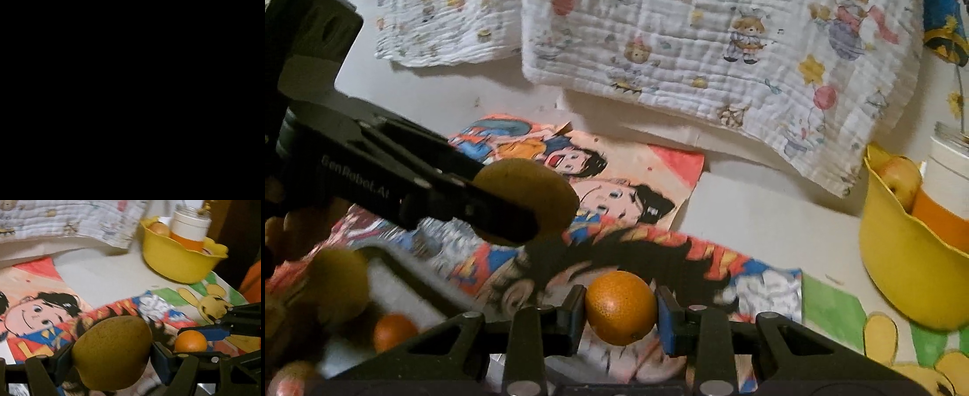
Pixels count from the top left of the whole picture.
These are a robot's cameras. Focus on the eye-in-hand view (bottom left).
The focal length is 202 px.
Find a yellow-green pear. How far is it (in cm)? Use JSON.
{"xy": [113, 353], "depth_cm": 12.7}
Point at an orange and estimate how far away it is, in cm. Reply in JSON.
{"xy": [190, 342], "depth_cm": 18.7}
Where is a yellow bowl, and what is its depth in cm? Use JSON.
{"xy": [176, 263], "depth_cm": 39.3}
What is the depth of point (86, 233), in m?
0.36
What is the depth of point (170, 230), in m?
0.42
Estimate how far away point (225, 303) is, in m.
0.41
